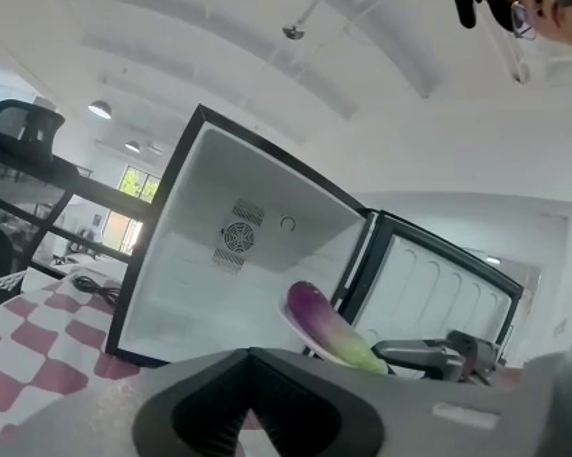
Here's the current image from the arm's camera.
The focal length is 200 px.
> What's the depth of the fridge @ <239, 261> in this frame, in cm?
It's 57 cm away.
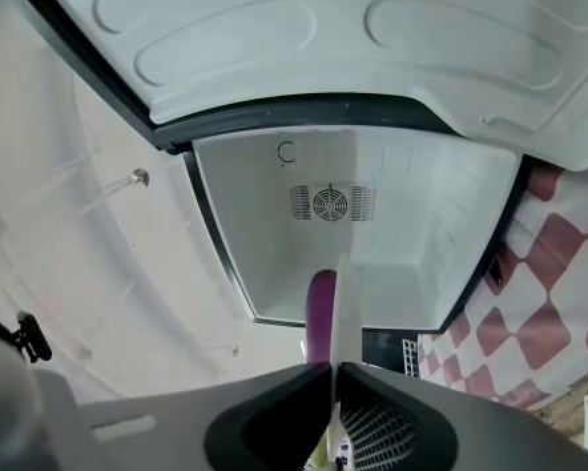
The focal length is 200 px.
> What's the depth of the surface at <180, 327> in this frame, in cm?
It's 301 cm away.
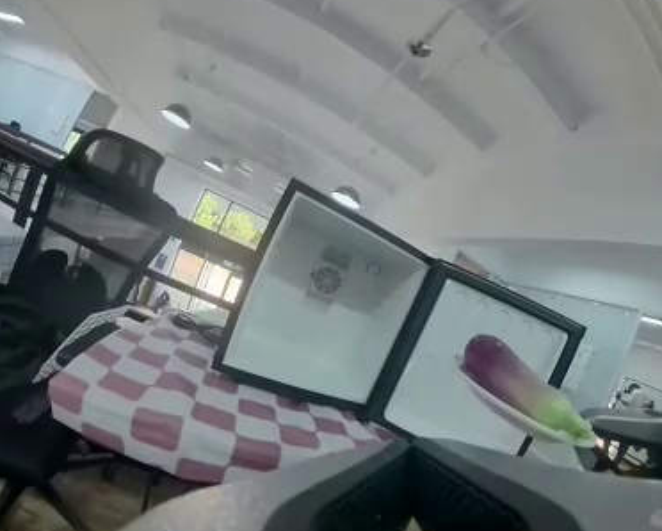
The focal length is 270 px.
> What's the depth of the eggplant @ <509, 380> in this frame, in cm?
It's 15 cm away.
